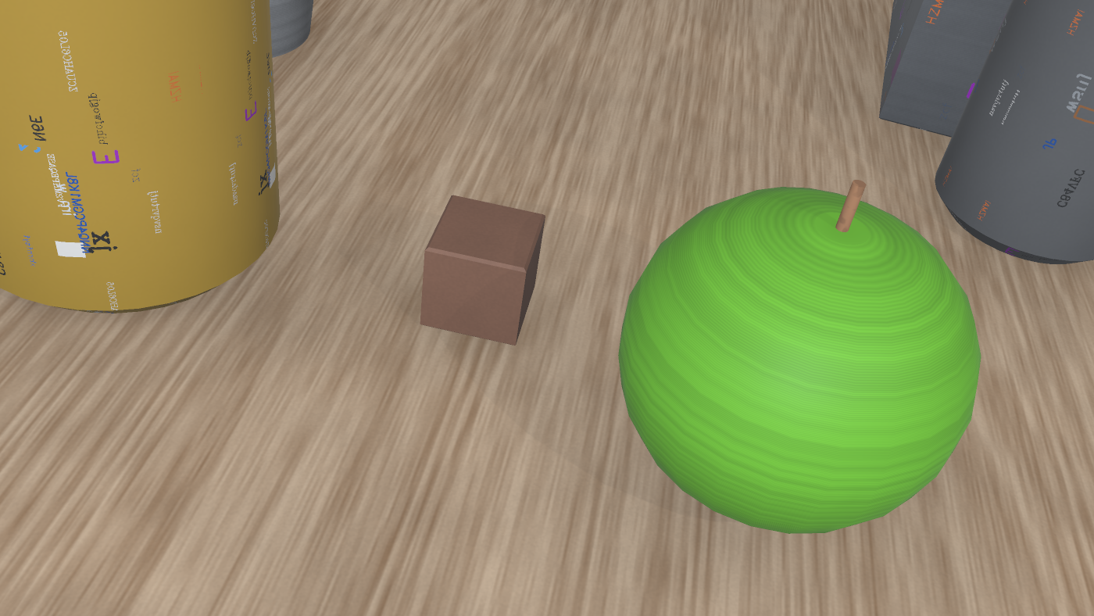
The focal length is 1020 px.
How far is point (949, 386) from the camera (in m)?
0.187
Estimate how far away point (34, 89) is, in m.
0.202
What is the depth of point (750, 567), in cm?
21.4
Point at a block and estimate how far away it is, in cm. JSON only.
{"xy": [481, 269], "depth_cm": 24.3}
